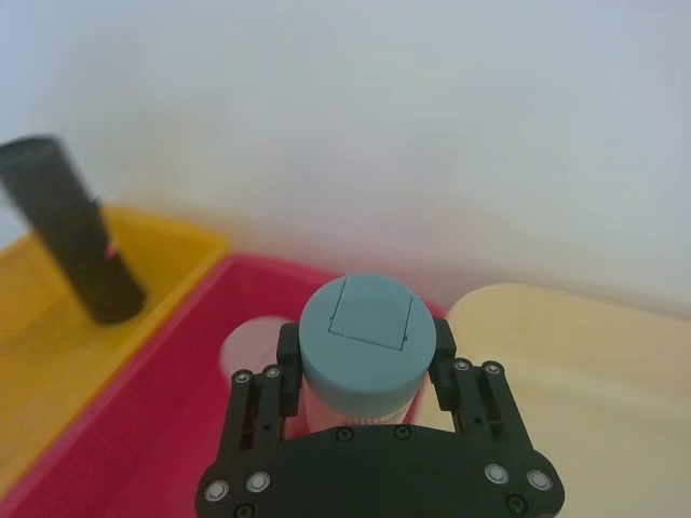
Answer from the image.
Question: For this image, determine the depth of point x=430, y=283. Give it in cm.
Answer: 37.2 cm

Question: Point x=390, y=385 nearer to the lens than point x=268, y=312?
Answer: Yes

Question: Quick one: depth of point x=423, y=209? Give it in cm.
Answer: 32.7 cm

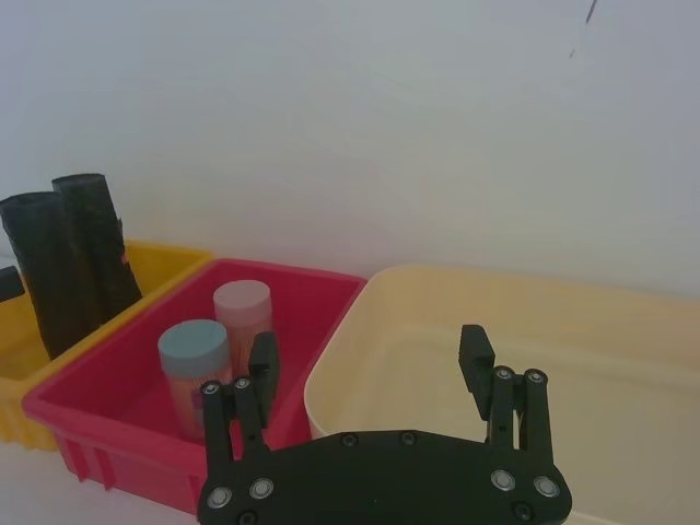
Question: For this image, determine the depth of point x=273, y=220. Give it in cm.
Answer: 50.8 cm

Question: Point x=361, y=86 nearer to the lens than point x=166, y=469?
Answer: No

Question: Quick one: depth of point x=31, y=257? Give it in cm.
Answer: 35.0 cm

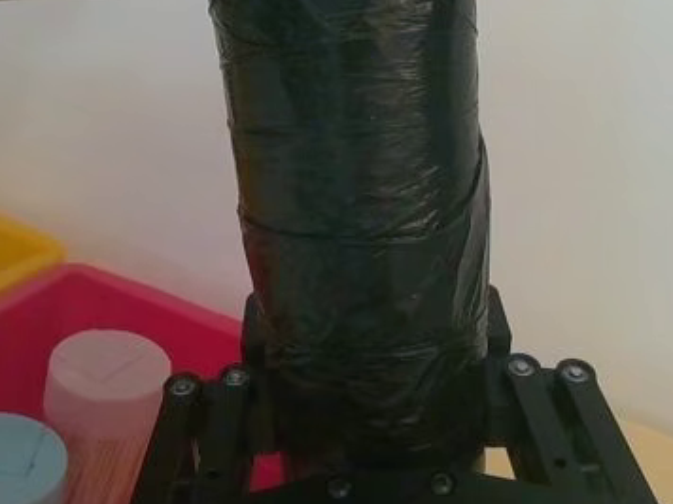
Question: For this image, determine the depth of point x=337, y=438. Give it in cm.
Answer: 14.8 cm

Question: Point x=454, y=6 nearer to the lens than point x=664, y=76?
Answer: Yes

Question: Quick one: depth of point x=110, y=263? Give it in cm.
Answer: 47.6 cm

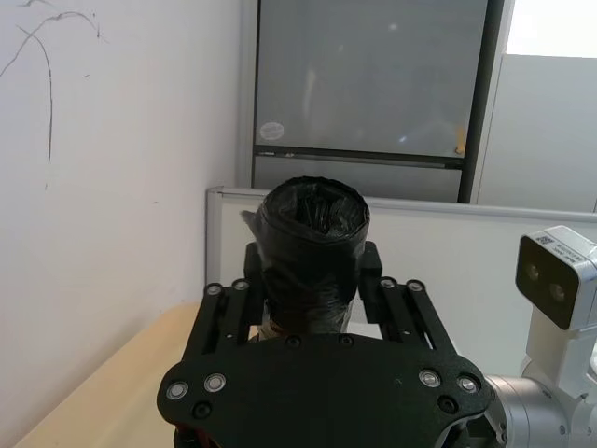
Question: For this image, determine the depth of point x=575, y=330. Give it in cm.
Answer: 20.3 cm

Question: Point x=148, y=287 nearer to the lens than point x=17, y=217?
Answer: No

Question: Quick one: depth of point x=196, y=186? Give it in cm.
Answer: 80.8 cm

